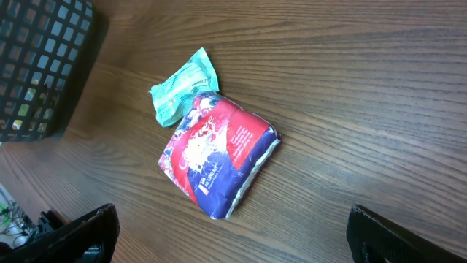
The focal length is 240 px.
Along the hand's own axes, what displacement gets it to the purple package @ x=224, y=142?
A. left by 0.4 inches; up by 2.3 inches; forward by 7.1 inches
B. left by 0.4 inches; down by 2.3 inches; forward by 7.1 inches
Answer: B
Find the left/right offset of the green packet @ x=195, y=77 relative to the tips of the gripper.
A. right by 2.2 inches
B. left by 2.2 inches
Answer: B
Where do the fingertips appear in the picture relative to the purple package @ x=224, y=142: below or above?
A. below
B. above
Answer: A
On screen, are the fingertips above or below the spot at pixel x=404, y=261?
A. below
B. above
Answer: B
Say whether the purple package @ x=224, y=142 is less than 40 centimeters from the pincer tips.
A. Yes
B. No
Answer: A
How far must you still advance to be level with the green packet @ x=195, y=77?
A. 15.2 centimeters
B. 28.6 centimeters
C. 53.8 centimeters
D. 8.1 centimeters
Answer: B
